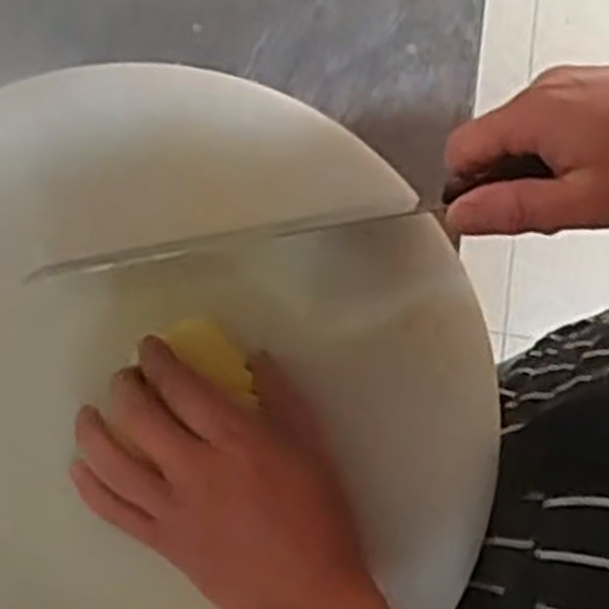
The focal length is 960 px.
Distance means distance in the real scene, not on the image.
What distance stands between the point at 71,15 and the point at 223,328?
0.208 metres

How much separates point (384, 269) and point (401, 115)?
0.099m

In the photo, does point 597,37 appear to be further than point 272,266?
Yes

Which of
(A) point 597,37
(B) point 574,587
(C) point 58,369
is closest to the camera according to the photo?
(B) point 574,587

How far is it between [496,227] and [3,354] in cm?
26.4

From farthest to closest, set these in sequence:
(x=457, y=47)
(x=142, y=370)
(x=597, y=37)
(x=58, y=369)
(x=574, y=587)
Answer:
(x=597, y=37) > (x=457, y=47) > (x=58, y=369) > (x=142, y=370) > (x=574, y=587)

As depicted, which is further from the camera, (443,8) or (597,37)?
(597,37)

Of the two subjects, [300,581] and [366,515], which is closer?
[300,581]

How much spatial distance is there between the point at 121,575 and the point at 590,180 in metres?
0.295

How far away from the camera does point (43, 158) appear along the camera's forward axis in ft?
1.682

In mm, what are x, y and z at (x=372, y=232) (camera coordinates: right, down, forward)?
(36, -39, 524)

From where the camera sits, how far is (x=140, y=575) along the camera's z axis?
1.605ft

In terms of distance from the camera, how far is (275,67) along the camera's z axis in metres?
0.559

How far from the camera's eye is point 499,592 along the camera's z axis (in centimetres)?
48.3

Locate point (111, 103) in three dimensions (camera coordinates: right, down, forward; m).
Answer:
(-0.106, -0.110, 0.516)

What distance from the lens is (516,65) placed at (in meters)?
1.618

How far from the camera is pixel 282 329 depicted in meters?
0.505

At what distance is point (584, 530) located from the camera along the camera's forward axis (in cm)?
40.7

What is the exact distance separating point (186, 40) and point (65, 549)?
29.5 cm

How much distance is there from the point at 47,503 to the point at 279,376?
139 mm

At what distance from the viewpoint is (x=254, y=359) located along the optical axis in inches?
19.62

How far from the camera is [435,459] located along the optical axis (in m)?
0.493

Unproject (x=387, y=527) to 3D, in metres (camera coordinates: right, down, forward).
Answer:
(0.040, 0.109, 0.479)
